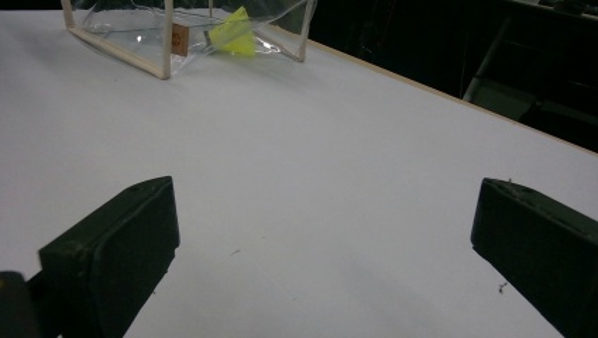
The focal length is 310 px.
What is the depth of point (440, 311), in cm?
16.1
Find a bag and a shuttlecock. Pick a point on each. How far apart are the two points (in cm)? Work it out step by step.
Bag: pixel (133, 31), depth ≈ 39.3 cm
Shuttlecock: pixel (233, 34), depth ≈ 40.8 cm
Gap in the image plane ≈ 12.6 cm
Depth gap = 40.8 − 39.3 = 1.5 cm
Distance = √(gap in the image plane² + depth gap²) = √(12.6² + 1.5²) = 12.7 cm
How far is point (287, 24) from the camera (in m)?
0.45
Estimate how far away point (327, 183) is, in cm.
23.4
